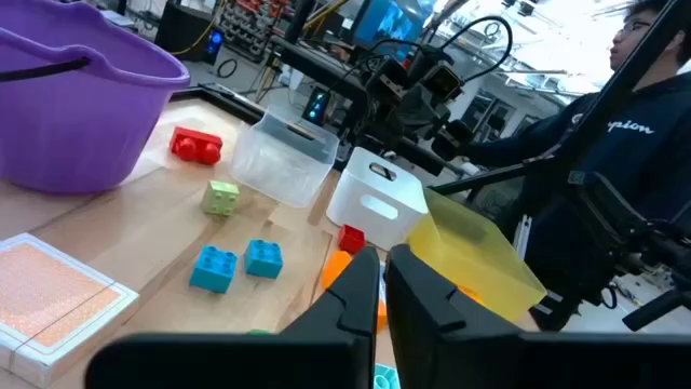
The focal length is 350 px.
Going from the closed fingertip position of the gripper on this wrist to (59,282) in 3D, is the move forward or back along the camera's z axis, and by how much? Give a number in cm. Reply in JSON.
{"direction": "forward", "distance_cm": 11.1}

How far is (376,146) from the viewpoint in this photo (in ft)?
2.407

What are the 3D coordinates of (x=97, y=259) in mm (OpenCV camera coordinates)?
(-197, 49, 272)

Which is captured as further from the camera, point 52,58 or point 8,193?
point 8,193

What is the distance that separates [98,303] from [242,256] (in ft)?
0.485

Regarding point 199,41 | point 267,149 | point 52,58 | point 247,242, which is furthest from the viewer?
point 199,41

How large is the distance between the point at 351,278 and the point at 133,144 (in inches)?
12.27

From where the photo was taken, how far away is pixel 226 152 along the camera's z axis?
0.554 meters

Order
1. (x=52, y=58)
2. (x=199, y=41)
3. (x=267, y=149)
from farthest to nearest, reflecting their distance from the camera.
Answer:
(x=199, y=41)
(x=267, y=149)
(x=52, y=58)

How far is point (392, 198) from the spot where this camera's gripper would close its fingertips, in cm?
38.3

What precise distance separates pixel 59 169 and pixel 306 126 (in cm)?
42.2

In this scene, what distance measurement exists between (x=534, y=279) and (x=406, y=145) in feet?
2.344

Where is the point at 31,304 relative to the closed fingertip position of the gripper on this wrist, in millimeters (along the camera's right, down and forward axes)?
(-194, 43, 92)

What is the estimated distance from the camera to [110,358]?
0.117ft

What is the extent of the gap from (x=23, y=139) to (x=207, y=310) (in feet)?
0.625

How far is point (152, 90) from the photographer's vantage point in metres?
0.284

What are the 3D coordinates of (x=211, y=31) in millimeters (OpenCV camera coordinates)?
(-1871, -2258, 4726)

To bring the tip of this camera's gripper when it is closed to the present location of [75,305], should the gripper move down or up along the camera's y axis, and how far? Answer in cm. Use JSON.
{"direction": "down", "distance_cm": 4.7}

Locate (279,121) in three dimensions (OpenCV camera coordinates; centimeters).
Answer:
(-13.0, -14.3, 65.4)

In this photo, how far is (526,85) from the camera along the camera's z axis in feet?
12.435

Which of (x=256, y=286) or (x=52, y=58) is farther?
(x=256, y=286)

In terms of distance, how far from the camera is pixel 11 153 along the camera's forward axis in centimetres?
26.9

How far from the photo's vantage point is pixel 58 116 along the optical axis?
0.859ft

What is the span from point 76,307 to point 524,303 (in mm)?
517

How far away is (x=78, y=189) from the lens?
311mm

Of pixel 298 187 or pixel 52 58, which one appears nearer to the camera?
pixel 52 58

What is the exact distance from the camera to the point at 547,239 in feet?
2.678
